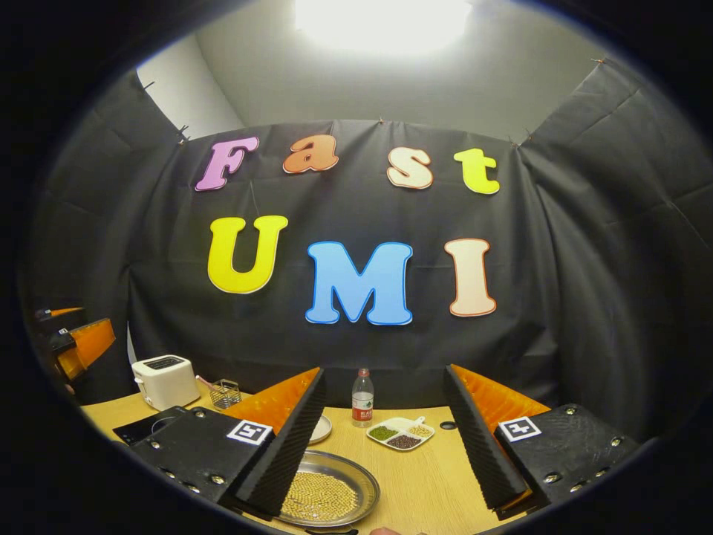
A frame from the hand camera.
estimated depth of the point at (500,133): 195.5 cm.
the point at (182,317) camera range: 77.2 cm.
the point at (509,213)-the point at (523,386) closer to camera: The point at (523,386).
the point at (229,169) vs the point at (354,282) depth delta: 14.8 cm.
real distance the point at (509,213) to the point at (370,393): 90.1 cm.
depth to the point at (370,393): 58.4 cm.
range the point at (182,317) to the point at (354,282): 74.3 cm.
